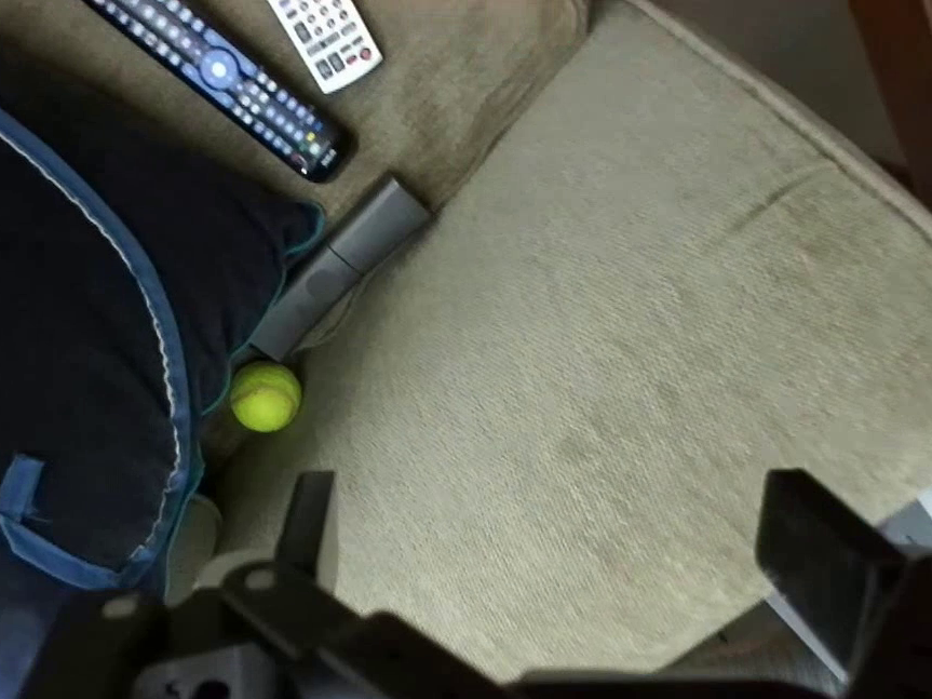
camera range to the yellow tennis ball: 696 millimetres
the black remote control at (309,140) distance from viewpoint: 589 millimetres
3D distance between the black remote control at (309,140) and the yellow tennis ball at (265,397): 225 millimetres
